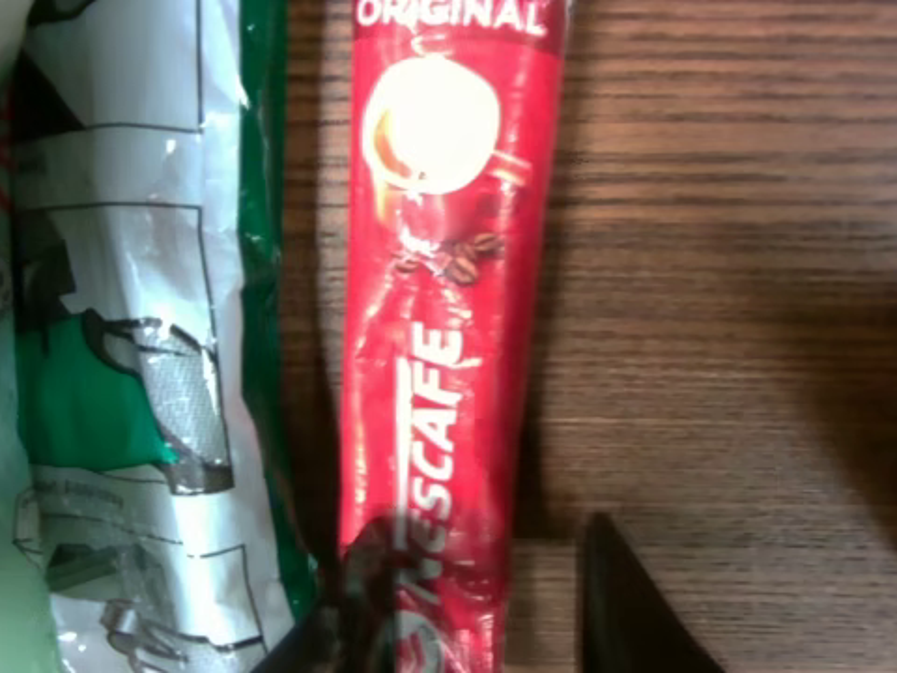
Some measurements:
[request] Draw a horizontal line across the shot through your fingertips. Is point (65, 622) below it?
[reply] Yes.
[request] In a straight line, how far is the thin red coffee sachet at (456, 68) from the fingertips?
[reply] 7.1 cm from the fingertips.
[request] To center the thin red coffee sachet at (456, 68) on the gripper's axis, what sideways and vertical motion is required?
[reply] It's 0.5 cm to the left and 6.9 cm up in the gripper's frame.
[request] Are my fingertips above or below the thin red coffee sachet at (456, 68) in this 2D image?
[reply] The fingertips appear below the thin red coffee sachet at (456, 68) in the 2D image.
